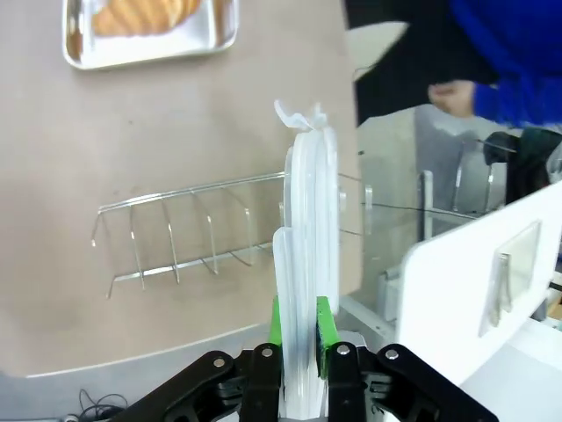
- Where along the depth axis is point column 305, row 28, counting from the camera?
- About 37.7 cm
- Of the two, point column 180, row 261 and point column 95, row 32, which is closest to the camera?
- Point column 95, row 32
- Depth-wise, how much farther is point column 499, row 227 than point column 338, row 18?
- About 30.8 cm
